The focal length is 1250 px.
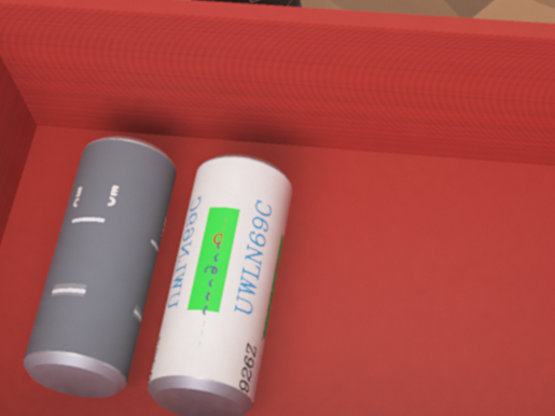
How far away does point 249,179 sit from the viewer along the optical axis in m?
0.66

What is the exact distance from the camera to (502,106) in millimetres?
659

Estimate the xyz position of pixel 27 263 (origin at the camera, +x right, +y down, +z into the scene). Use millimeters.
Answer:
(-140, 31, 712)

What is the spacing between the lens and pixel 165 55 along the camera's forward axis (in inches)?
26.41

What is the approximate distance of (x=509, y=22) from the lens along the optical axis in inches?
24.01

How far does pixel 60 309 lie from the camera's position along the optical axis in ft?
2.08

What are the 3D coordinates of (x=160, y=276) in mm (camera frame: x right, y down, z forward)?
(-65, 38, 697)

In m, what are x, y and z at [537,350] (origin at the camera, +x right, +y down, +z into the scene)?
(0.135, 0.075, 0.648)

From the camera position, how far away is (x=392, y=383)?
0.65 meters

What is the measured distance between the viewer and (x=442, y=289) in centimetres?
67.2

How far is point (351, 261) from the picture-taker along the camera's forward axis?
68.7 centimetres

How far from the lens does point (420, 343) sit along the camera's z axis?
658 millimetres
